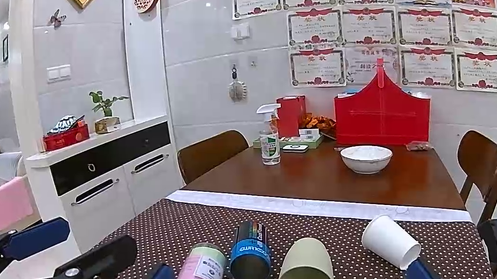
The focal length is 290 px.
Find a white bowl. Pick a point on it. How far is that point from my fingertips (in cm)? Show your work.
Where the fingertips would meet: at (293, 261), depth: about 12.9 cm
White bowl: at (363, 159), depth: about 84.2 cm
Ahead = object depth - fingertip depth = 84.2 - 12.9 = 71.3 cm
Right of the fingertips: about 21.5 cm
Down from the fingertips: about -10.0 cm
Straight-line distance = sqrt(ahead^2 + right^2 + down^2) = sqrt(71.3^2 + 21.5^2 + (-10.0)^2) = 75.1 cm
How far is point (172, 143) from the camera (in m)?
1.753
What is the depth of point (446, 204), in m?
0.642
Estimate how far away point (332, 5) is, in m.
1.213
